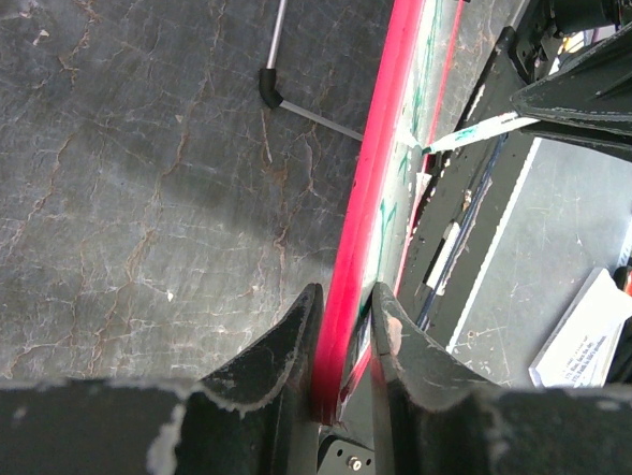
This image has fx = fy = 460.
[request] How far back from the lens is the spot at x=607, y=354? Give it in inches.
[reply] 24.3 inches
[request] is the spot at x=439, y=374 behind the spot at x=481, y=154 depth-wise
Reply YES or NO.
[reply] NO
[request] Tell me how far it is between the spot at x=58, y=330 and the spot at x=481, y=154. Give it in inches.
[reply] 15.4 inches
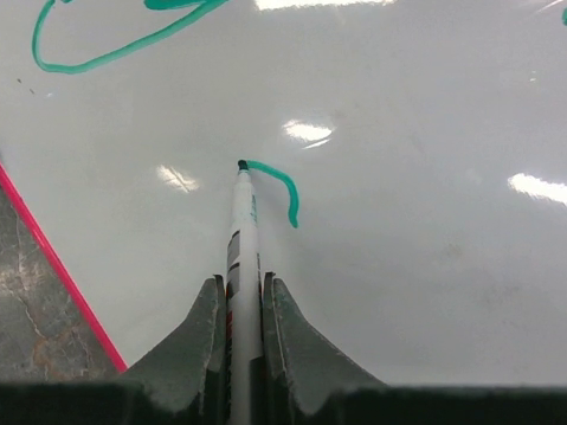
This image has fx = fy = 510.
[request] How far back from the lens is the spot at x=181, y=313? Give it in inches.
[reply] 8.8 inches
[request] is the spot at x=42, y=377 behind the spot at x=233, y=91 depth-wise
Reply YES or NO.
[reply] YES
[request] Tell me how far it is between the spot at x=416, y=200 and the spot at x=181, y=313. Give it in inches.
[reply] 4.4 inches
